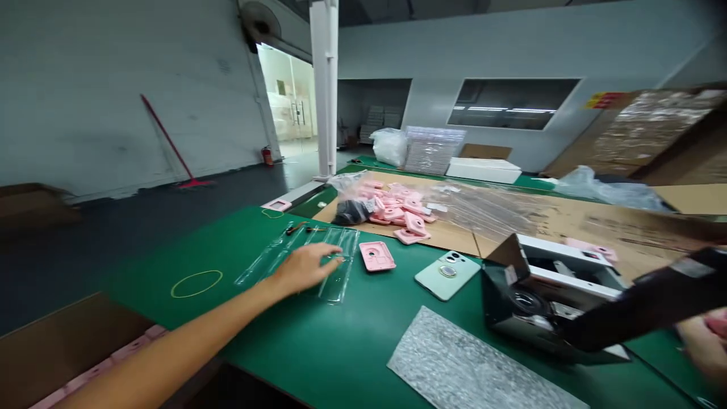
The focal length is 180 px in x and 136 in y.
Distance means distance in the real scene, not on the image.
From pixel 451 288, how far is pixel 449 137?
1041 millimetres

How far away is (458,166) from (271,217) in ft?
3.868

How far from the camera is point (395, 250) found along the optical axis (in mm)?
472

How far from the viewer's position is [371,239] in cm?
50.8

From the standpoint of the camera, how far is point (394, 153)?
51.37 inches

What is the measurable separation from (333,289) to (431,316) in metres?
0.190

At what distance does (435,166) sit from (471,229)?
29.80 inches

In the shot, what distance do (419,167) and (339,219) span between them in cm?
88.7

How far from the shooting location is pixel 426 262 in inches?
17.10

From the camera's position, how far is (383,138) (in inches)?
50.34

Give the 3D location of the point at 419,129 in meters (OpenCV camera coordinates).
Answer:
(0.376, -0.629, 1.067)

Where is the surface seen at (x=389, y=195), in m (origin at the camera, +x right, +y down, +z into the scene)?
(0.129, -0.067, 0.706)

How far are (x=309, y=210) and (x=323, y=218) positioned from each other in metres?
0.098

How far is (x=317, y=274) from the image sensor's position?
11.72 inches

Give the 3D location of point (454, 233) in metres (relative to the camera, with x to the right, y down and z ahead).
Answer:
(0.304, 0.108, 0.547)

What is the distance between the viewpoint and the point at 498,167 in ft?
3.729

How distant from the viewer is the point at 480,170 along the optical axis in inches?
44.84

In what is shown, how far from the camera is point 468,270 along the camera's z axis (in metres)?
0.415
